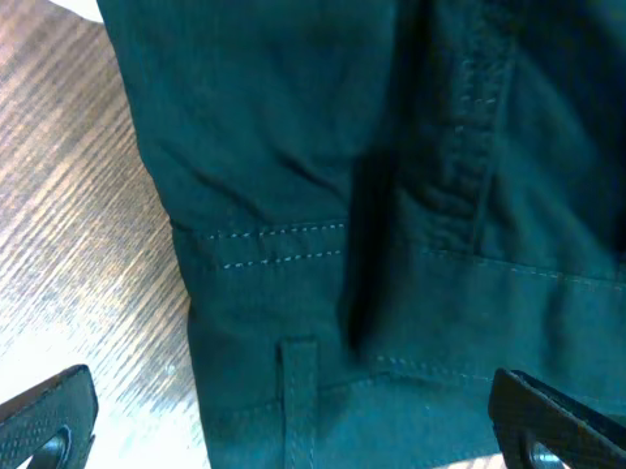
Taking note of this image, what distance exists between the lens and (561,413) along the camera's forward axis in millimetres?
73

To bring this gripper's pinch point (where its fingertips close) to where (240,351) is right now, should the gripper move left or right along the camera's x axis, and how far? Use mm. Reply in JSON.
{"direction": "left", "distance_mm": 18}

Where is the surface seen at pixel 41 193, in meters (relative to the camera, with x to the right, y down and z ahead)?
(-0.082, -0.012, 0.125)

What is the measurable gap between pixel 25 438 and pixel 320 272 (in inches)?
3.07

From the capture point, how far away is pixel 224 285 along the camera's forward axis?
118mm

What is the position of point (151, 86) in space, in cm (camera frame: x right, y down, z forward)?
(-4.0, -3.7, 10.3)

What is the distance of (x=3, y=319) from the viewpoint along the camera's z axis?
12.1cm

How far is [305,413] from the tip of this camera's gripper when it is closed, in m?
0.035

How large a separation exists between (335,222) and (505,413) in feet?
0.210

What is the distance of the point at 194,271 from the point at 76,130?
0.059 metres

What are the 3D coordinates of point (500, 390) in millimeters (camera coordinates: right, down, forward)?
(41, 34, 94)

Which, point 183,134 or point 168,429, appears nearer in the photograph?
point 183,134

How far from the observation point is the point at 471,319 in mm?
123

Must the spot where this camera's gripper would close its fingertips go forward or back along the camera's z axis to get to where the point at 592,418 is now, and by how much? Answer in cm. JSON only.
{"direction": "back", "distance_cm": 2.5}

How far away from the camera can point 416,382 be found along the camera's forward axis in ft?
0.434

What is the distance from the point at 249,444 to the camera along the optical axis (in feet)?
0.400

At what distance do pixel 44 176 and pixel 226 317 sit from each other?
0.230 feet

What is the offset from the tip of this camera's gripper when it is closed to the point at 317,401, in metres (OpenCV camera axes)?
(0.004, 0.015, 0.031)

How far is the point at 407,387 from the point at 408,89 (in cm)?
9.0

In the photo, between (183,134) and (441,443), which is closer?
(183,134)

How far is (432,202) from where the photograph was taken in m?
0.119

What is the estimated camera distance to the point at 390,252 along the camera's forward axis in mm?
123

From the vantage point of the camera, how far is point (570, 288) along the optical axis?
124 millimetres

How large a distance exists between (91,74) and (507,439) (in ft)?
0.491
